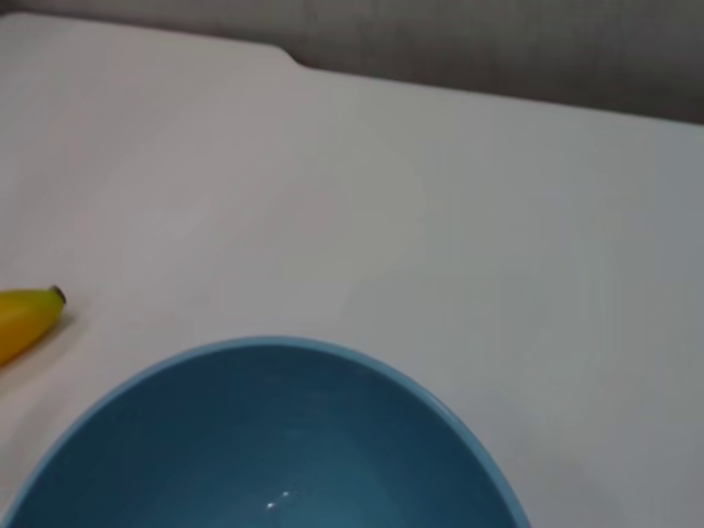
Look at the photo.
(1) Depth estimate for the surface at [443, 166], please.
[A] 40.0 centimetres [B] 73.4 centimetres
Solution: [A]
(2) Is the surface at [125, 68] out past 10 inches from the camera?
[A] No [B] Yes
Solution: [B]
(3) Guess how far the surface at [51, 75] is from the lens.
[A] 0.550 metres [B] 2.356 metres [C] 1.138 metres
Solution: [A]
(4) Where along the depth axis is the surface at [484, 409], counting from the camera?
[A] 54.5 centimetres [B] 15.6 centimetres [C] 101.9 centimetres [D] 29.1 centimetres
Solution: [D]
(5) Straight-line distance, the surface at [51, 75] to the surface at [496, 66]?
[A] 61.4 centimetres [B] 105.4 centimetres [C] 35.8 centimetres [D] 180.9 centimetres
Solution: [C]
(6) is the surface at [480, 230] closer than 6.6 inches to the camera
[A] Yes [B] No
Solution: [B]
